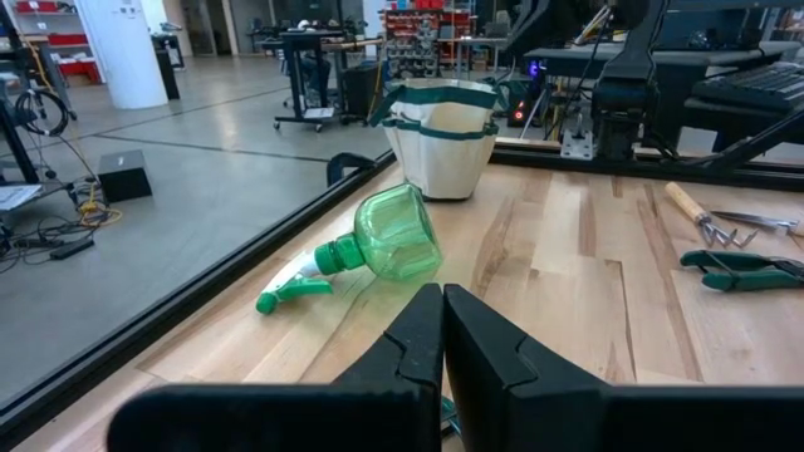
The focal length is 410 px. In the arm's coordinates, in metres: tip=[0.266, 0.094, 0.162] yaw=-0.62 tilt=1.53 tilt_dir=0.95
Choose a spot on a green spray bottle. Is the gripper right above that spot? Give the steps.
Green spray bottle: at (390, 244)
Where the gripper would land: below the image
Gap right in the image ≈ -0.027 m
Gap up in the image ≈ 0.243 m
Image right, in the arm's axes = (cos(yaw), sin(yaw)) = (cos(-0.62), sin(-0.62)) = (0.814, -0.581)
Image up, in the arm's axes = (-sin(yaw), cos(yaw)) = (0.581, 0.814)
Move = gap right × image right + gap up × image up = -0.027 × (0.814, -0.581) + 0.243 × (0.581, 0.814) = (0.119, 0.213) m
New position = tip + move = (0.266, 0.094) + (0.119, 0.213) = (0.385, 0.307) m
Distance to move = √(0.119² + 0.213²) = 0.244 m
Lined up (within 0.02 m)? 0.244 ≥ 0.02, so no
